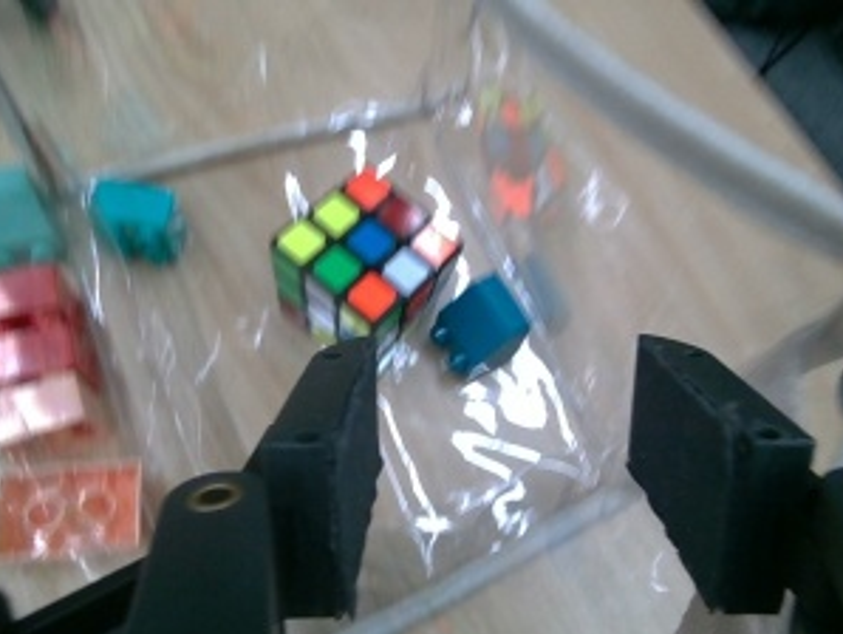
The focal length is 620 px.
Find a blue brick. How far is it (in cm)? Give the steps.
Pixel: (476, 324)
Edge pixels: (445, 347), (520, 306)
Size in the image = √((520 - 445)² + (347 - 306)²) = 85 px
True size ≈ 3.9 cm
Distance = focal length · true size / size in the image = 620 · 3.9 / 85 = 28.4 cm
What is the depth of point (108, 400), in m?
0.259
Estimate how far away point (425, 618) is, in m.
0.250
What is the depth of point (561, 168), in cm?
36.0
